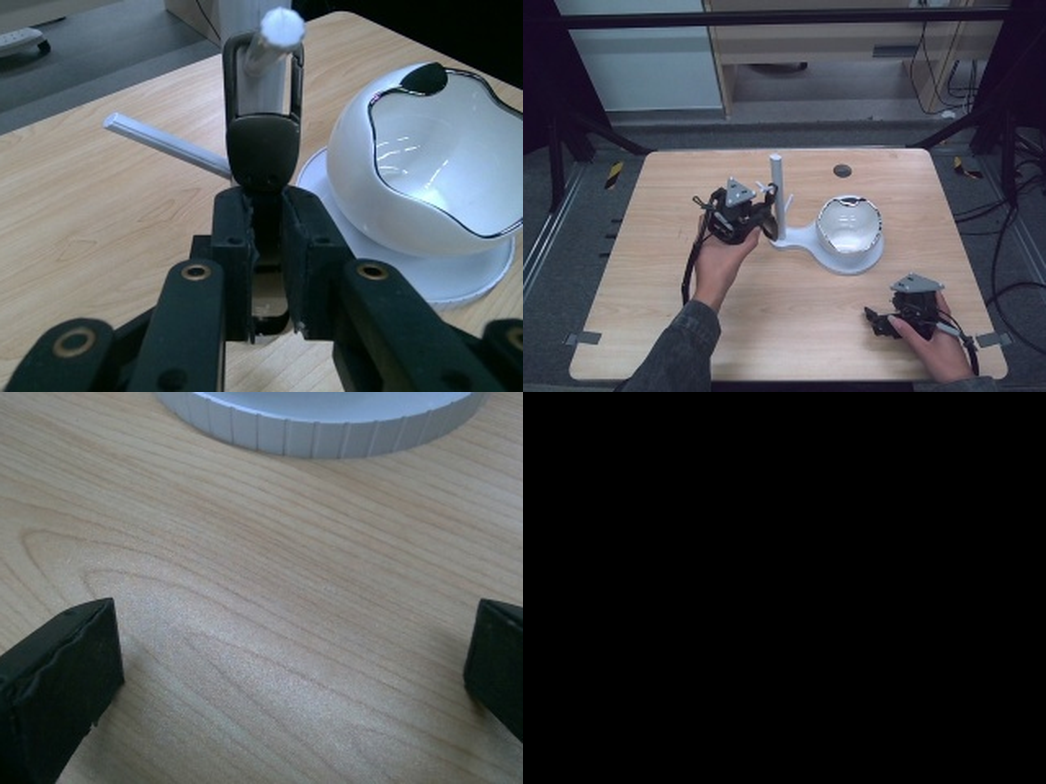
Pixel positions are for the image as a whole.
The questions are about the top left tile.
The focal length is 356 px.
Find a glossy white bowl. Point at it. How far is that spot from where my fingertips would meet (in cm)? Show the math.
Where the fingertips would meet: at (257, 219), depth ≈ 11.4 cm
Glossy white bowl: at (445, 164), depth ≈ 28.2 cm
Forward = object depth − fingertip depth = 28.2 − 11.4 = 16.8 cm
Right of the fingertips ≈ 16.5 cm
Down from the fingertips ≈ -3.3 cm
Total distance = √(forward² + right² + down²) = √(16.8² + 16.5² + (-3.3)²) = 23.8 cm
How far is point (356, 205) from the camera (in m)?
0.230
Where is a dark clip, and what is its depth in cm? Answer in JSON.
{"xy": [262, 123], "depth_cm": 9.2}
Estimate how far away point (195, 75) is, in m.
0.440
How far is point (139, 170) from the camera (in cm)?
33.8
